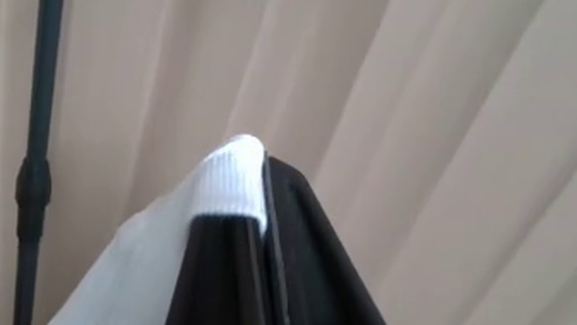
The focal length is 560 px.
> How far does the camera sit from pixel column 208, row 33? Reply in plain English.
About 74.4cm from the camera.
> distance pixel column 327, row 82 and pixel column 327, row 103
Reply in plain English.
Looks like 3.1cm.
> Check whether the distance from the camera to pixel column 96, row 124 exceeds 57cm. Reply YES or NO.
YES
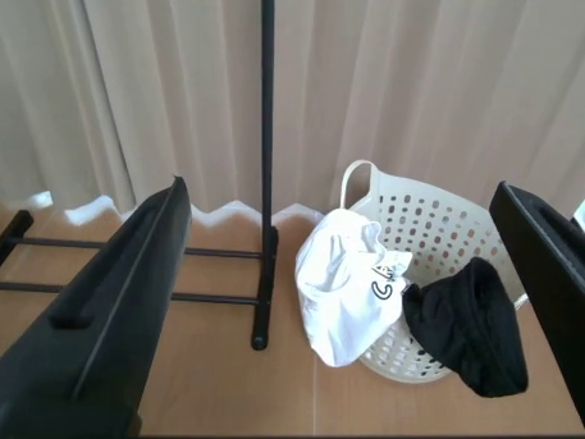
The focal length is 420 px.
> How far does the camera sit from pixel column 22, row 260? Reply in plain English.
About 118.7cm from the camera.
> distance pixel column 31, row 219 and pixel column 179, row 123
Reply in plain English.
Looks like 57.4cm.
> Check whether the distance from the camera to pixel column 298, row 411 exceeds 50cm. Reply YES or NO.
YES
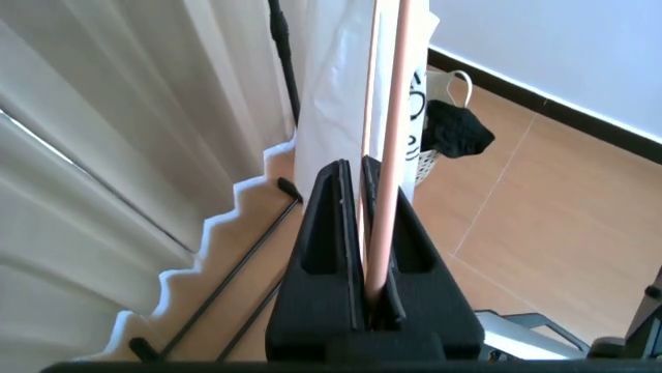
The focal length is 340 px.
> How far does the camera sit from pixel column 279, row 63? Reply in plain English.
About 113.1cm from the camera.
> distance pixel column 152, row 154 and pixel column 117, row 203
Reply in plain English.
Looks like 16.2cm.
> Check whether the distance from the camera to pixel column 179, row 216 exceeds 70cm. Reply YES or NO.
YES
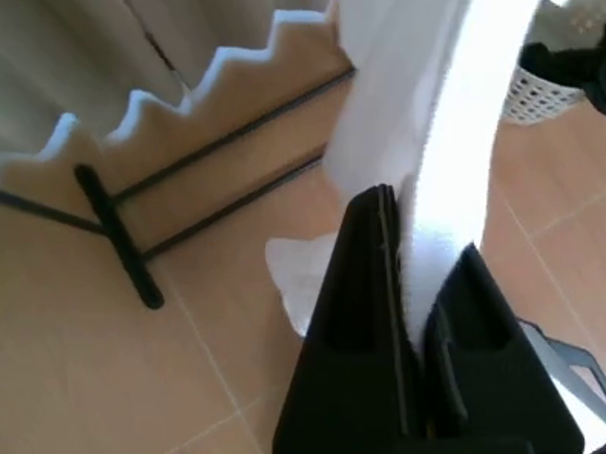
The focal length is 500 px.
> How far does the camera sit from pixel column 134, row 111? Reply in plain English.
About 134.9cm from the camera.
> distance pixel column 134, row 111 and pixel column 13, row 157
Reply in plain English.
Looks like 29.7cm.
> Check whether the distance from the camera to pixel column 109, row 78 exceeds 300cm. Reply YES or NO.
NO
